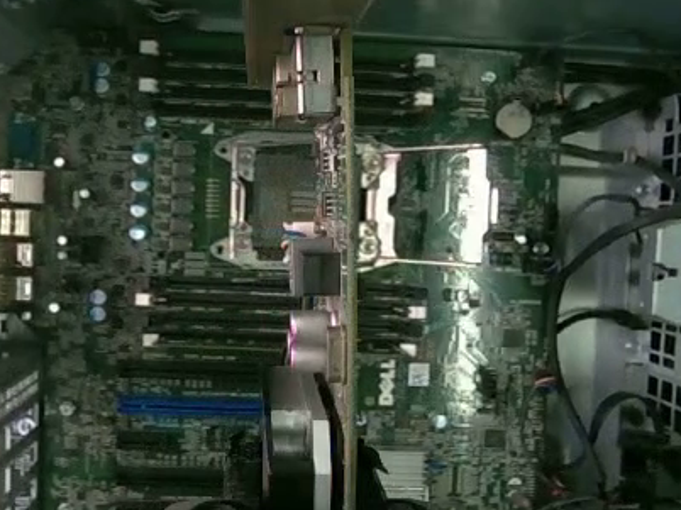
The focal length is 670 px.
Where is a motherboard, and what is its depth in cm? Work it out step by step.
Location: (146, 273)
Endpoints: (5, 271), (545, 282)
Size in the image = √((545 − 5)² + (282 − 271)²) = 540 px
Real size ≈ 29.7 cm
Depth = focal length × real size / size in the image = 670 × 29.7 / 540 = 36.9 cm
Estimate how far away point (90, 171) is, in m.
0.367
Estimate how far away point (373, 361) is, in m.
0.373
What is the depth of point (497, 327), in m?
0.376
